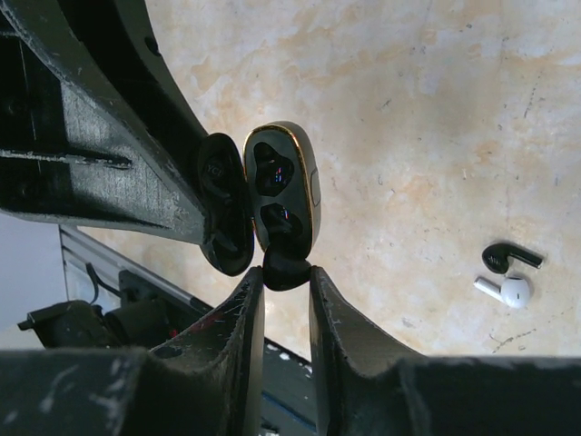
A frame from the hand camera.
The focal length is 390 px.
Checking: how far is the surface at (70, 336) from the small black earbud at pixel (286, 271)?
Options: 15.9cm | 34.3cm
34.3cm
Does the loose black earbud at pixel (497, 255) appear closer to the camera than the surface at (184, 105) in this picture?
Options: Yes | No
No
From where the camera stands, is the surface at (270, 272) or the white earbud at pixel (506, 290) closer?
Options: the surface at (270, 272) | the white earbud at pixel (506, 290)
the surface at (270, 272)
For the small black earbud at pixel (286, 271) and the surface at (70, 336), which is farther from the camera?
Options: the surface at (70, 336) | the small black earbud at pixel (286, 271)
the surface at (70, 336)
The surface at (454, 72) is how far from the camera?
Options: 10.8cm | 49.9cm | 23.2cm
23.2cm
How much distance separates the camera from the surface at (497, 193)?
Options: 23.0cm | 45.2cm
23.0cm
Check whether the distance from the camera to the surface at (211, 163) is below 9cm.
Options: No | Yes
No
